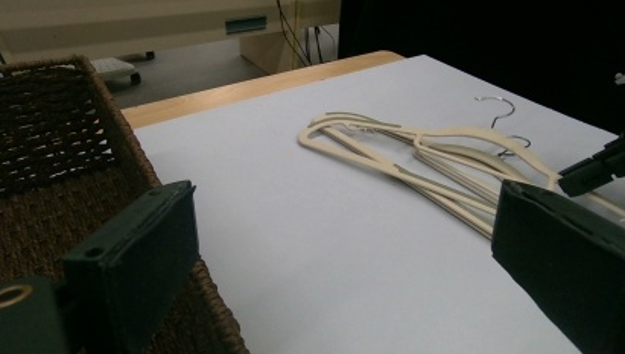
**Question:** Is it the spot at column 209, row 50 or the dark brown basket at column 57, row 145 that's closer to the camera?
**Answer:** The dark brown basket at column 57, row 145

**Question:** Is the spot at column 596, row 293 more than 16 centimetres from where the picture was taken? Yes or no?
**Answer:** No

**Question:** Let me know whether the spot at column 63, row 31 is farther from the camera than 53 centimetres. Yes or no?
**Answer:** Yes

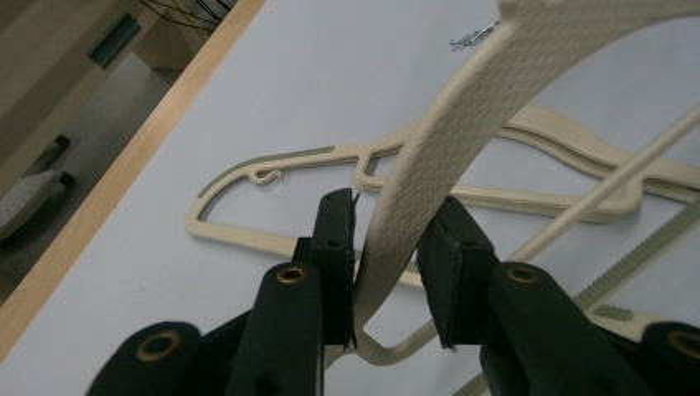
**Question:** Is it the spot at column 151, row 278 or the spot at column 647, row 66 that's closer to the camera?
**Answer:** The spot at column 647, row 66

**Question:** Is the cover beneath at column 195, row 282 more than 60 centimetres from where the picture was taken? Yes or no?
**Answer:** No

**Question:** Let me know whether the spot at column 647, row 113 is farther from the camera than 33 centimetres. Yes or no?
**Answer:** No

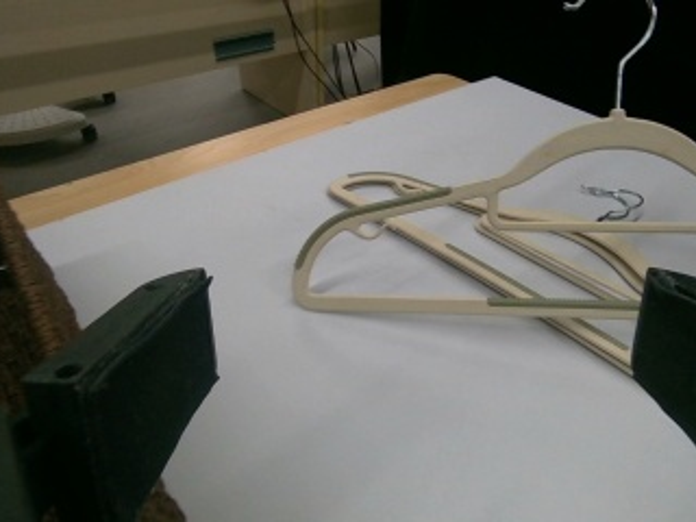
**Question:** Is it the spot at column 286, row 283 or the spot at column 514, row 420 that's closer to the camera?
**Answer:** The spot at column 514, row 420

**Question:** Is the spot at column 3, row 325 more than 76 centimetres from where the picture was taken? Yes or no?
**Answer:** No

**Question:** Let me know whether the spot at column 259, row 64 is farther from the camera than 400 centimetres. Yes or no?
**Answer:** No

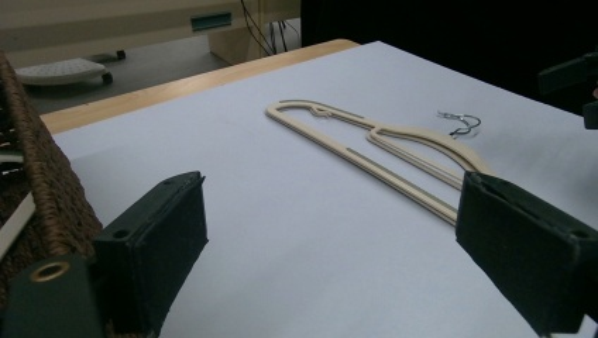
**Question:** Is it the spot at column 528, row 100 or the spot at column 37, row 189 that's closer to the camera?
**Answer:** The spot at column 37, row 189

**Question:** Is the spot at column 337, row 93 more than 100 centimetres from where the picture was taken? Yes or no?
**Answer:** No

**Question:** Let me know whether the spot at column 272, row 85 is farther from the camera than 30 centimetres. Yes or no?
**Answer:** Yes

